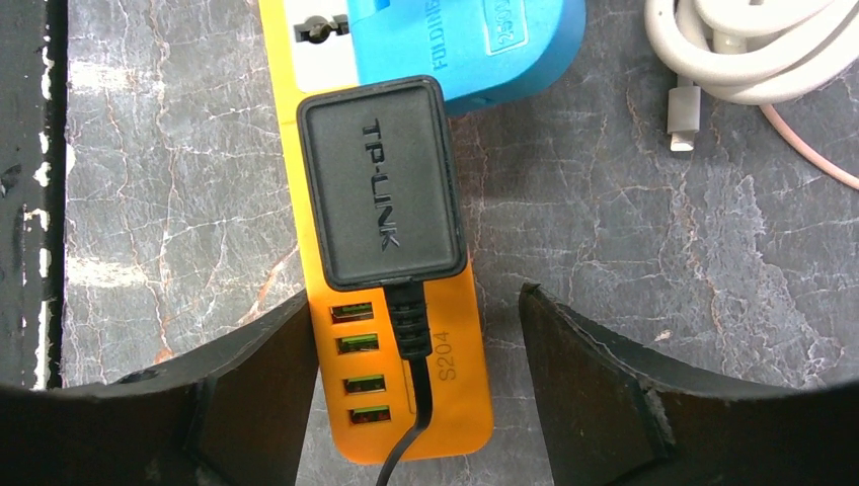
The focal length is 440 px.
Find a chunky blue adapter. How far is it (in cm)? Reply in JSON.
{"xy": [493, 46], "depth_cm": 9.0}
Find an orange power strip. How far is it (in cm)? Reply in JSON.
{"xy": [365, 370], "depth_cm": 12.2}
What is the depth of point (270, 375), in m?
0.095
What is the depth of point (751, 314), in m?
0.148
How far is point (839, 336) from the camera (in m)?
0.146
